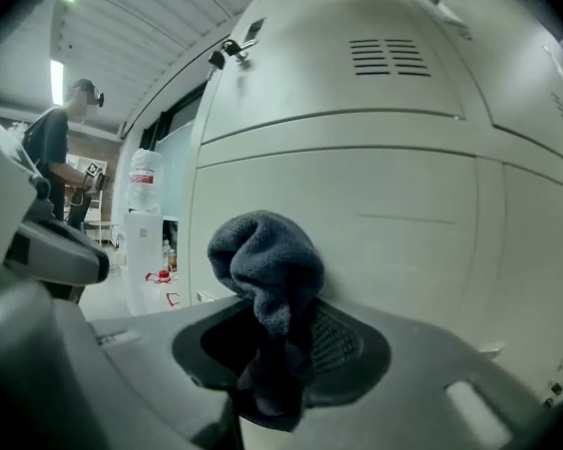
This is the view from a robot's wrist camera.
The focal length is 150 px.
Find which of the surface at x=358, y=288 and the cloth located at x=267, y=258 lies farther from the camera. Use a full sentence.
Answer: Between the surface at x=358, y=288 and the cloth located at x=267, y=258, the one lying at greater depth is the surface at x=358, y=288.
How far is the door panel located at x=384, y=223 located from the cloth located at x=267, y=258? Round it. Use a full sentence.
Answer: The actual distance between the door panel located at x=384, y=223 and the cloth located at x=267, y=258 is close to 7 cm.
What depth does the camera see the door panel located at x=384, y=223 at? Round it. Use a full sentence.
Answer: The image puts the door panel located at x=384, y=223 at a depth of 8 cm.
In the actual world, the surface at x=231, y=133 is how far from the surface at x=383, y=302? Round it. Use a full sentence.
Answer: A string stretched from the surface at x=231, y=133 to the surface at x=383, y=302 would measure 20 cm.
